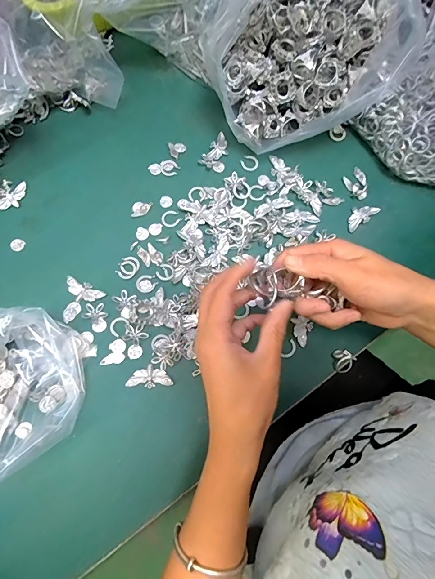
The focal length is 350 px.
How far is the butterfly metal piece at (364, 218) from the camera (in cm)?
42.9
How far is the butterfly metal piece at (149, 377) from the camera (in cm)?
36.6
